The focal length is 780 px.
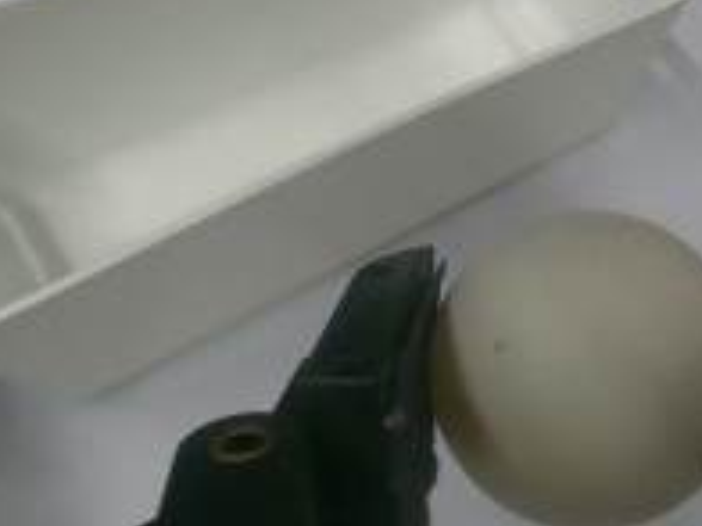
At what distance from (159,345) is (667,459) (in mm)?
232

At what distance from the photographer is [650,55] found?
0.286m

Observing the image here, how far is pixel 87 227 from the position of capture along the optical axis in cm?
33.4

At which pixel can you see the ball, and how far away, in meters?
[585,366], 0.076 meters

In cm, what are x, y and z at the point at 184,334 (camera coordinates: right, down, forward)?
(-5.6, 2.5, 29.0)

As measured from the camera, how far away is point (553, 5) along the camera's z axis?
353 millimetres

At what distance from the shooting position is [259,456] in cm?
7.0

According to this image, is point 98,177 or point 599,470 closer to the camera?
point 599,470

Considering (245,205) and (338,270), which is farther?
(338,270)

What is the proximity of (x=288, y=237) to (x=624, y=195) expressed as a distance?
0.157 m

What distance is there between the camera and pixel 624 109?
34.9cm

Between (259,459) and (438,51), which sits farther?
(438,51)

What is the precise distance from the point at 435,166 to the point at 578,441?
0.673 feet

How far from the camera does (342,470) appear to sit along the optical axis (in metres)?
0.076

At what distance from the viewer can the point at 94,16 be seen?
0.901 feet

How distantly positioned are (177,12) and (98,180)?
0.271 feet

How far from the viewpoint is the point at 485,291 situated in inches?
3.41

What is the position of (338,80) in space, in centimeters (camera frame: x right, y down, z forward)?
(-0.4, -8.1, 35.6)
